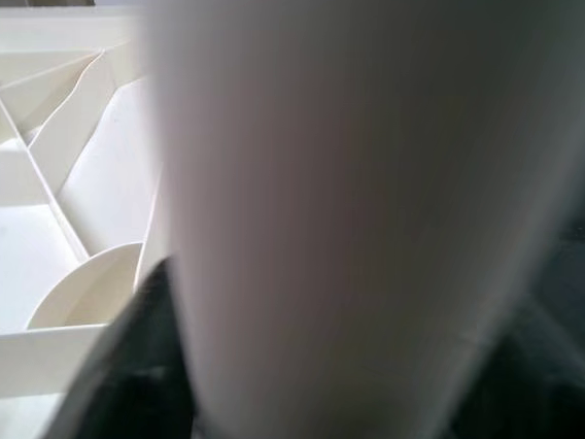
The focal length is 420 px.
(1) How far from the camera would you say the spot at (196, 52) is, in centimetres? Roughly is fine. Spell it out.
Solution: five centimetres
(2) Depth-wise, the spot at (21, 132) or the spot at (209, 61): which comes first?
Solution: the spot at (209, 61)
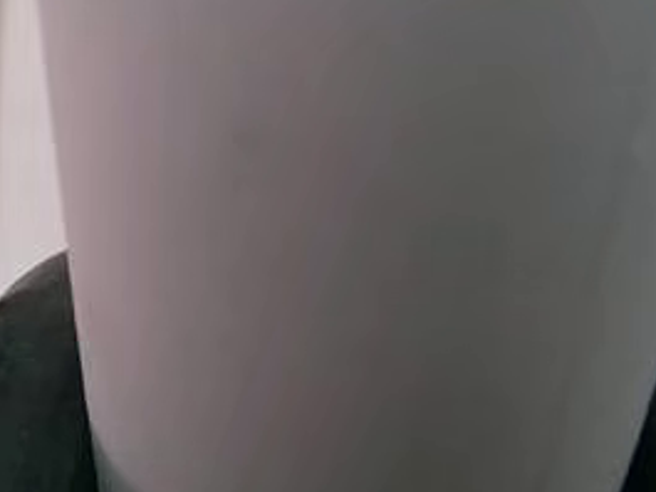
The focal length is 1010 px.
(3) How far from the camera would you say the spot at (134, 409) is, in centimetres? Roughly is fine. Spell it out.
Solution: six centimetres
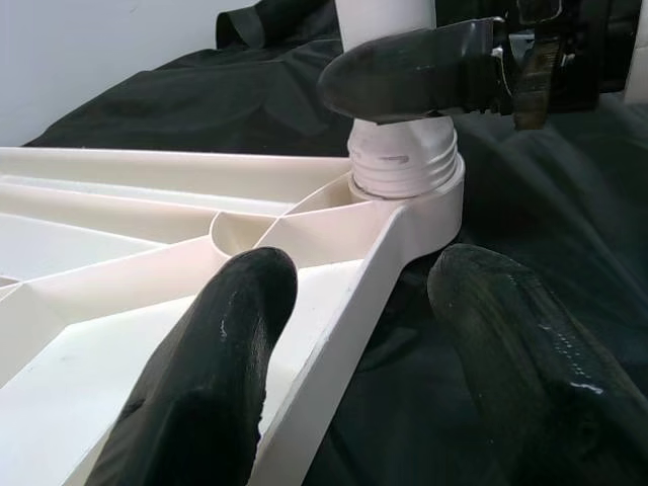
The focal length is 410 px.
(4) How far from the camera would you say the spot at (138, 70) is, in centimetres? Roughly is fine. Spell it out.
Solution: fifty-eight centimetres
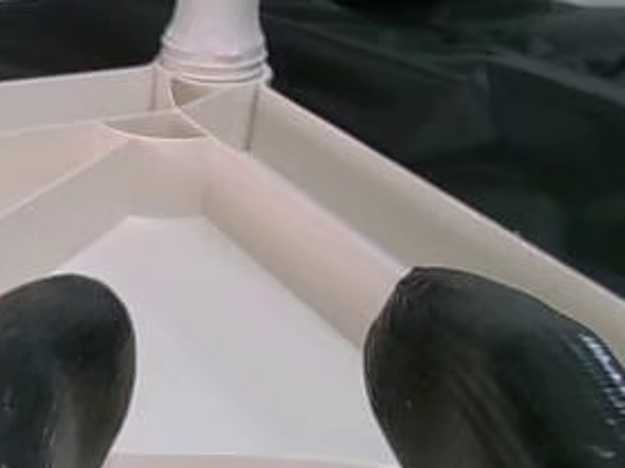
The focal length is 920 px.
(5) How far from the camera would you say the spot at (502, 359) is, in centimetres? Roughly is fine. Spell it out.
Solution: eight centimetres
